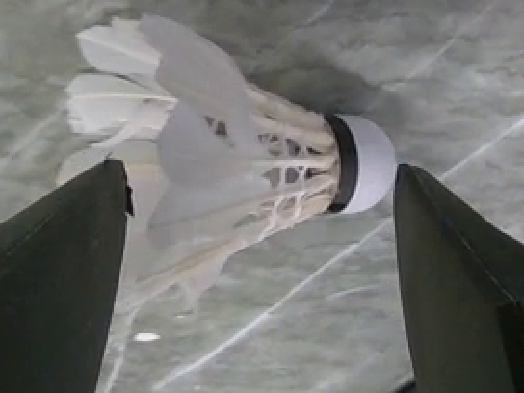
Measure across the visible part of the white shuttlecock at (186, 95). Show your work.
Actual size ≈ 5.6 cm
Edge pixels: (144, 17), (263, 237)
Apparent size = √((263 - 144)² + (237 - 17)²) = 250 px
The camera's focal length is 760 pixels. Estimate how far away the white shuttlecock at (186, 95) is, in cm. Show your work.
Depth = focal length × actual size / apparent size = 760 × 5.6 / 250 = 17.0 cm
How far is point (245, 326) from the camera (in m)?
0.264
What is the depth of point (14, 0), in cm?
17.6
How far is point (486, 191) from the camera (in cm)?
23.8
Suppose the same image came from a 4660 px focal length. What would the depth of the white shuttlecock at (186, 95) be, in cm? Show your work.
Depth = focal length × actual size / apparent size = 4660 × 5.6 / 250 = 104.4 cm
